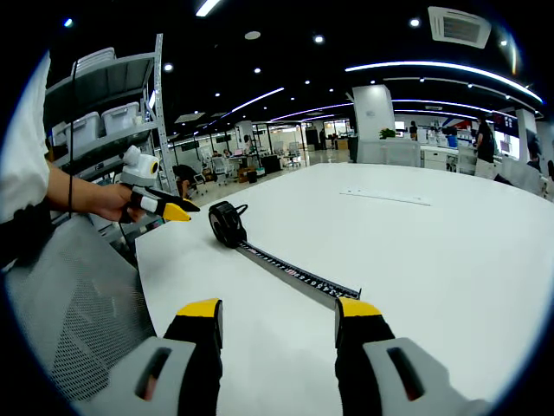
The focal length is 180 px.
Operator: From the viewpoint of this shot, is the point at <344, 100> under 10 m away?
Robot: yep
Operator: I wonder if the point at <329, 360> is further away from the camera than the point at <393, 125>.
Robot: nope
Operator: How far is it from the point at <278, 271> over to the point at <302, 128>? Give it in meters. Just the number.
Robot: 5.70
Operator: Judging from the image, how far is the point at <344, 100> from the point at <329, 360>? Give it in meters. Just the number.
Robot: 6.37
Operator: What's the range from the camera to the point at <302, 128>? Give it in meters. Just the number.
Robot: 5.22
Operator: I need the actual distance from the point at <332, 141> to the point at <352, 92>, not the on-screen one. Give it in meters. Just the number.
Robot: 1.75
